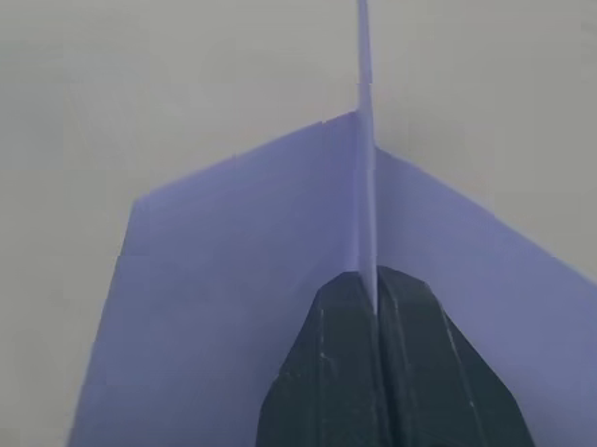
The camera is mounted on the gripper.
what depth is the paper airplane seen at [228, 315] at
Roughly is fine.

Approx. 0.10 meters.

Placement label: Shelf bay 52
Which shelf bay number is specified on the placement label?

The placement label specifies shelf bay 52.

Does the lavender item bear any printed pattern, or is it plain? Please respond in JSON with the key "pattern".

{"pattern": "plain"}

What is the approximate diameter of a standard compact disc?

About 12 centimetres

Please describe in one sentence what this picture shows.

A dark gripper is holding a folded lavender sheet, which resembles a paper airplane, above a plain, pale surface.

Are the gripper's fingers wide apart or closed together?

The gripper's fingers are closed together.

